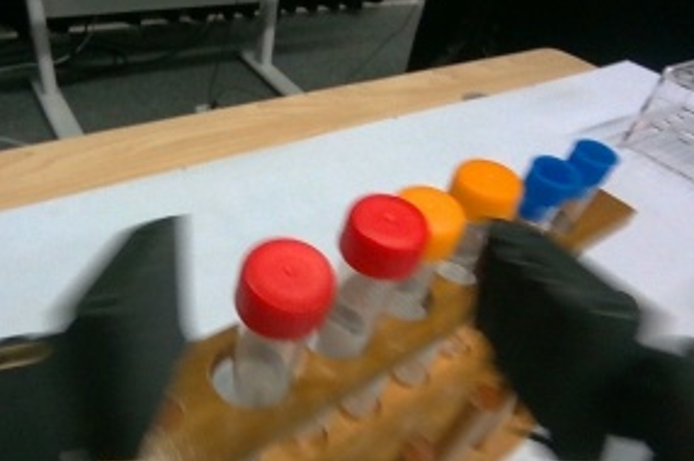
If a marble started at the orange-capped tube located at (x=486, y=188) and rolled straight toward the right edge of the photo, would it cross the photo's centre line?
no

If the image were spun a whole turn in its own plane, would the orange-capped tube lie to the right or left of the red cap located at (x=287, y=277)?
right

